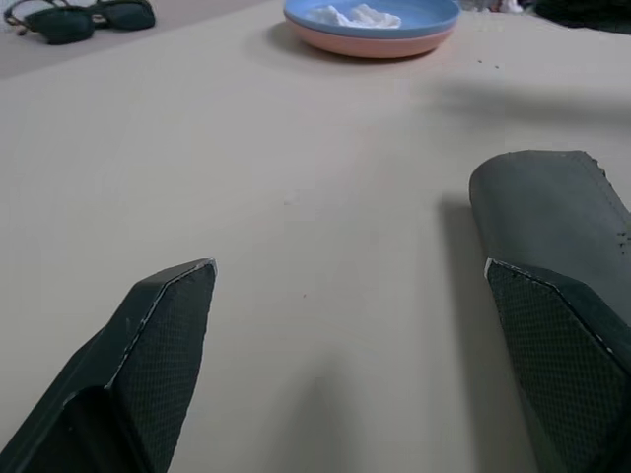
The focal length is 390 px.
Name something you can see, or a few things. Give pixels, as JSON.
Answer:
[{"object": "pink plate", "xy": [375, 45]}]

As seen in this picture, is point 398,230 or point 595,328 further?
point 398,230

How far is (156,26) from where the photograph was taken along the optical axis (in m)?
0.500

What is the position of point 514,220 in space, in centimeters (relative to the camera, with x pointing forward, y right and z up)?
(16.6, 8.5, 0.7)

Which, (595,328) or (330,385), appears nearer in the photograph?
(595,328)

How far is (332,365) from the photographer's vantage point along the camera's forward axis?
0.487 ft

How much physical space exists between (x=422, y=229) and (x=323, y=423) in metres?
0.115

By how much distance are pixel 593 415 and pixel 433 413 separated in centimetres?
8.0

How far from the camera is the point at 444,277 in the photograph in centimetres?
18.3

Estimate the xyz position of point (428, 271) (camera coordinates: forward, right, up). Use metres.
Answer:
(0.186, 0.054, -0.016)

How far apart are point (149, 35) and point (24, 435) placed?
1.711 ft

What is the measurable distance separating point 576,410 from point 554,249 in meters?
0.098

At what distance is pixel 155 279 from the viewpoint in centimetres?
7.9

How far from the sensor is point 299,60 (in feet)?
1.289

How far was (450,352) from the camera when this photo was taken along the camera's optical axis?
0.153 m

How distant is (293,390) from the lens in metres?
0.140

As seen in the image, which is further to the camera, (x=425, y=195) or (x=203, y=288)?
(x=425, y=195)

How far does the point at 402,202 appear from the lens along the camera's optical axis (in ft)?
0.735
